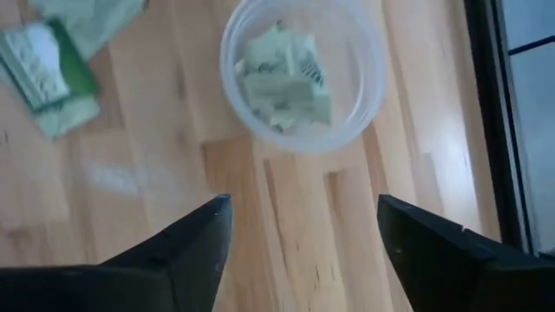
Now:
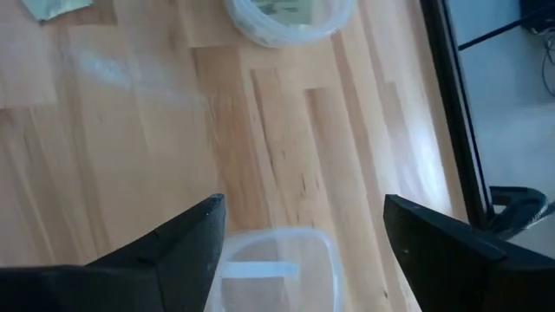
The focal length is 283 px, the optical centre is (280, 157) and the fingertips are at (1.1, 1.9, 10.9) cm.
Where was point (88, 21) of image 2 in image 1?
[98, 127]
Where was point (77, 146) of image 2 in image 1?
[88, 257]
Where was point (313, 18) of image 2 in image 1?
[331, 116]
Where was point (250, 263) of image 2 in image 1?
out of view
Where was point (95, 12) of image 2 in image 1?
[104, 118]
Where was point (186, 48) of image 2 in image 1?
[197, 145]
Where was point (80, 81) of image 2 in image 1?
[90, 193]
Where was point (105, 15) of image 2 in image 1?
[113, 119]
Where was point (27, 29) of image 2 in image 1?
[41, 146]
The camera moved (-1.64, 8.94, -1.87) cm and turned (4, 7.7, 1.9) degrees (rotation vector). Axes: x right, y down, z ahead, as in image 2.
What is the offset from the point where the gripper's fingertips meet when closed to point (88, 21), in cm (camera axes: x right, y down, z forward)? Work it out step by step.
Match in image 1: (98, 127)
Lens distortion: small
Corrected for the turn = (98, 127) rotated by (-4, -7.7, -1.9) degrees = (39, 152)
Parallax in y = 152 - 21 = 131 px
Pixels from centre = 152 - 157 = -5 px
Depth = (focal length · move down - pixels from centre · move ahead) / parallax = (283 · 8.94 - (-5) · (-1.87)) / 131 = (2530.02 - 9.35) / 131 = 2520.67 / 131 = 19.2 cm
Right of the camera ≈ -13.2 cm
Down from the camera ≈ -9.4 cm
From the fingertips = (right, down, depth) - fingertips = (-13.2, -9.4, 19.2) - (1.1, 1.9, 10.9) = (-14.3, -11.3, 8.3) cm
Would closing now pinch that exact spot? no
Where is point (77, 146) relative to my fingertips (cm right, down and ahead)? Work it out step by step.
Match in image 1: (88, 257)
Lens distortion: small
Corrected for the turn = (88, 257) rotated by (-4, -7.7, -1.9) degrees = (24, 301)
Parallax in y = 301 - 146 = 155 px
Pixels from centre = 301 - 157 = 144 px
Depth = (focal length · move down - pixels from centre · move ahead) / parallax = (283 · 8.94 - 144 · (-1.87)) / 155 = (2530.02 - (-269.28)) / 155 = 2799.3 / 155 = 18.1 cm
Right of the camera = (x - centre x) · depth / focal length = (77 - 280) · 18.1 / 283 = -13.0 cm
Down from the camera = (y - centre y) · depth / focal length = (146 - 157) · 18.1 / 283 = -0.7 cm
From the fingertips = (right, down, depth) - fingertips = (-13.0, -0.7, 18.1) - (1.1, 1.9, 10.9) = (-14.1, -2.6, 7.2) cm
Would closing now pinch that exact spot? no
